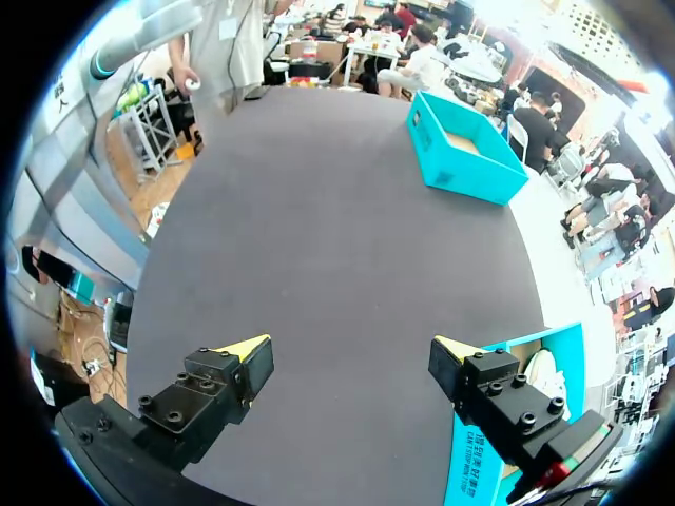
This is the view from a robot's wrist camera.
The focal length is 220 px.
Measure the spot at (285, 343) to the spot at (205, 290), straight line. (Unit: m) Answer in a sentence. A string stretched from the spot at (285, 343) to the spot at (205, 290) would measure 0.177 m.
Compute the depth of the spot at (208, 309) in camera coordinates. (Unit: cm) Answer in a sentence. The camera is separated from the spot at (208, 309) by 32.1 cm.
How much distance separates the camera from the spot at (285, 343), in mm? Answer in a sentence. The spot at (285, 343) is at a depth of 324 mm.
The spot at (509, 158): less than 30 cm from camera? no
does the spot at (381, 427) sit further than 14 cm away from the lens yes
